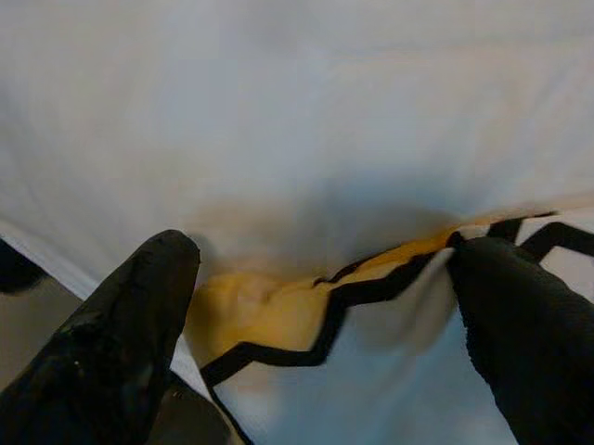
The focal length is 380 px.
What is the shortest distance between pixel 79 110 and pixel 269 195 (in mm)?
67

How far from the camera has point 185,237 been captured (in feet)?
0.305

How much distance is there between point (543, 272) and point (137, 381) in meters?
0.083

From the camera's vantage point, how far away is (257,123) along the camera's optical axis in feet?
0.351

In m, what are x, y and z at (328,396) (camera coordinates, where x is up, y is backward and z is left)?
(-0.046, -0.099, -0.009)

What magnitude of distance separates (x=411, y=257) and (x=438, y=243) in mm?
12

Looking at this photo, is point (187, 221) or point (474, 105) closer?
point (474, 105)

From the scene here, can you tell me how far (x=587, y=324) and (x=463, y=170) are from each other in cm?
4.7

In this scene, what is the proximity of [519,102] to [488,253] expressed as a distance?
0.123ft

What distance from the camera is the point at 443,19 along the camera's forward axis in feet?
0.290

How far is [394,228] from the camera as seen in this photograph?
103 millimetres

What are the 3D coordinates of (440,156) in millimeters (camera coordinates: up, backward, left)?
(17, -96, -38)

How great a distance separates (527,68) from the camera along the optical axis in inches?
3.52

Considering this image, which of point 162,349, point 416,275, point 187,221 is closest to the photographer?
point 162,349

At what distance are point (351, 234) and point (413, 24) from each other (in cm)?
5.5

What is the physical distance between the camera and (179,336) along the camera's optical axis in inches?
3.45

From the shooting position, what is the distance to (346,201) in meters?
0.102

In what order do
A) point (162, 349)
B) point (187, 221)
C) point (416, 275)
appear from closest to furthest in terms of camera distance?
point (162, 349) → point (416, 275) → point (187, 221)

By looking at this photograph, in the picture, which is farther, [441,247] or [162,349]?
[441,247]

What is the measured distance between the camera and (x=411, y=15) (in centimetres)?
8.8

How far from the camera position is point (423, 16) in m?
0.088

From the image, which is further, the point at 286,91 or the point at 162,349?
the point at 286,91

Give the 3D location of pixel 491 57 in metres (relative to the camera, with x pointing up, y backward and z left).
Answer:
(0.041, -0.091, -0.049)
